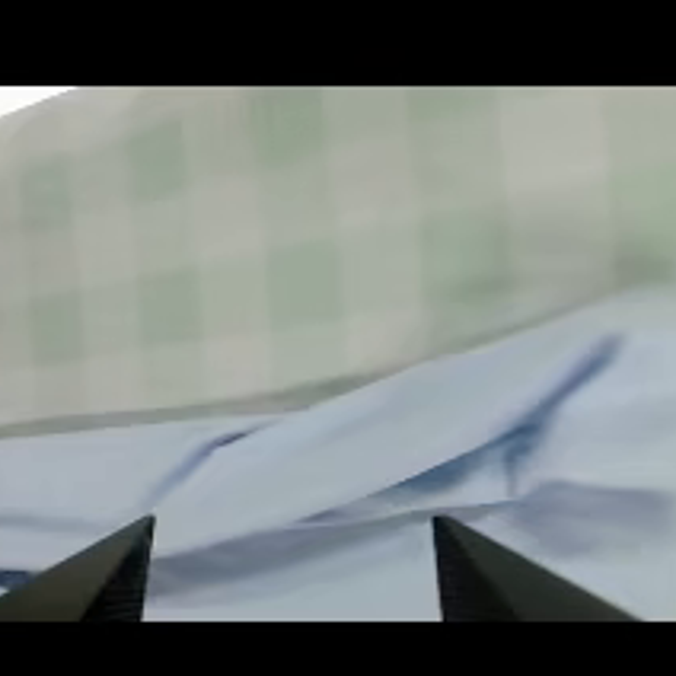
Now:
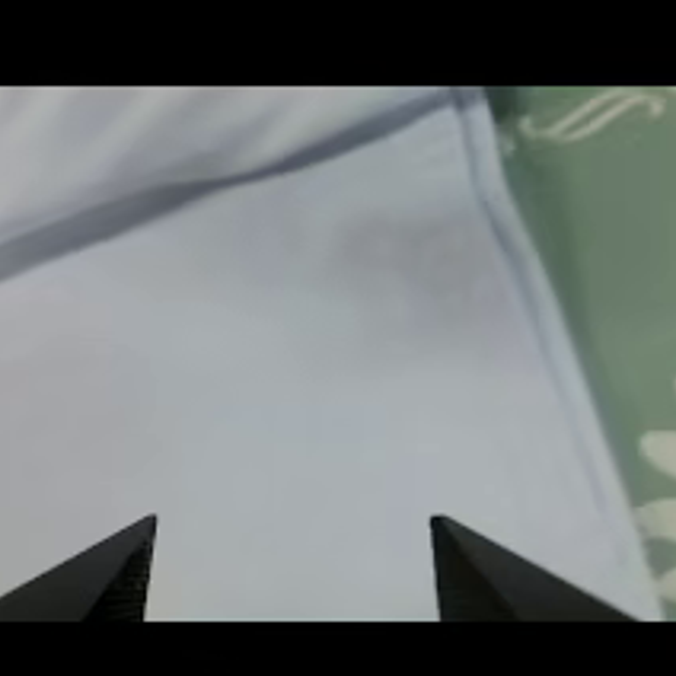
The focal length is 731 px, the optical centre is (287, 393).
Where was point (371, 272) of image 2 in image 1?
out of view
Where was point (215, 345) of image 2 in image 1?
out of view
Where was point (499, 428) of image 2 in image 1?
out of view
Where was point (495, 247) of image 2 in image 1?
out of view
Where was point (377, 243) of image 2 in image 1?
out of view
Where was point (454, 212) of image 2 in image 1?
out of view
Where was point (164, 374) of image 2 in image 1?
out of view
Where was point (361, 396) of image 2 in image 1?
out of view
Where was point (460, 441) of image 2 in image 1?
out of view
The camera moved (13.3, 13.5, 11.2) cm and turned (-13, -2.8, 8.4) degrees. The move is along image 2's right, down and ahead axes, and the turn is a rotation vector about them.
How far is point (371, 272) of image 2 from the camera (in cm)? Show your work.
Same point in image 1: out of view, so can't triangulate
Estimated depth ≈ 22.8 cm
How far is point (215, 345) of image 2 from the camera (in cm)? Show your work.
Same point in image 1: out of view, so can't triangulate
Estimated depth ≈ 26.5 cm
